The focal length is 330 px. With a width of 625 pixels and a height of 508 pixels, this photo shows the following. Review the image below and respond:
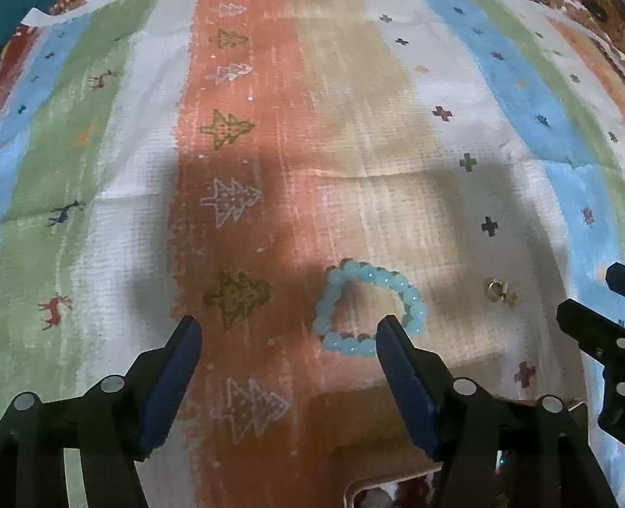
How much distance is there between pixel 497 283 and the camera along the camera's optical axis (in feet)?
0.68

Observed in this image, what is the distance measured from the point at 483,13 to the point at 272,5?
33.6 cm

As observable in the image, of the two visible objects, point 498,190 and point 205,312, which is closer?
point 205,312

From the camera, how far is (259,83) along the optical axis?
0.26 meters

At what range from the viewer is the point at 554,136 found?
0.26 m

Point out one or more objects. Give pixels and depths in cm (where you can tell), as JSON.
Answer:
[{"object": "striped cloth", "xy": [81, 168], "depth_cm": 21.5}, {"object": "pale blue bracelet", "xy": [369, 308]}]

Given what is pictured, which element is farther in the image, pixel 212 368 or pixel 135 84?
pixel 135 84

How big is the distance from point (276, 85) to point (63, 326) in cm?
25.7

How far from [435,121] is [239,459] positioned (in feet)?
0.95

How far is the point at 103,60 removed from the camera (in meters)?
0.27

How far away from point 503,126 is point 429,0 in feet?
0.84

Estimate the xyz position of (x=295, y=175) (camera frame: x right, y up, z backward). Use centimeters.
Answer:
(-1.2, 5.5, -22.5)

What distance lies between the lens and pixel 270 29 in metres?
0.29

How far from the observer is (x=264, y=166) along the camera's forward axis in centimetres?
22.5

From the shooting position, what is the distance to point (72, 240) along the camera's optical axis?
193 millimetres

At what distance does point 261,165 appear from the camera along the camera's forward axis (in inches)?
8.87

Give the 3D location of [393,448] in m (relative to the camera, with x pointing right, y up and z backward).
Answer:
(0.050, -0.116, -0.166)

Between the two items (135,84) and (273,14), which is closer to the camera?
(135,84)
